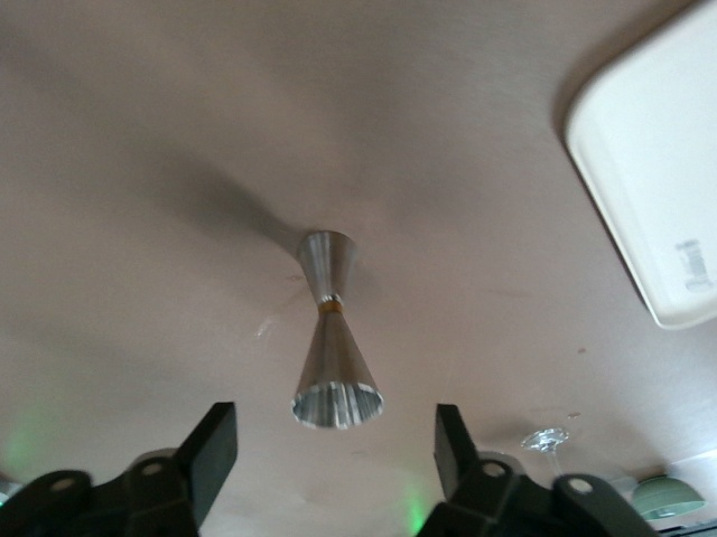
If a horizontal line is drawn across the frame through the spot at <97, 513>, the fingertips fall above it.
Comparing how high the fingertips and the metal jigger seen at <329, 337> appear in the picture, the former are lower.
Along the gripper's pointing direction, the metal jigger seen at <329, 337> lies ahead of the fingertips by 0.083 m.
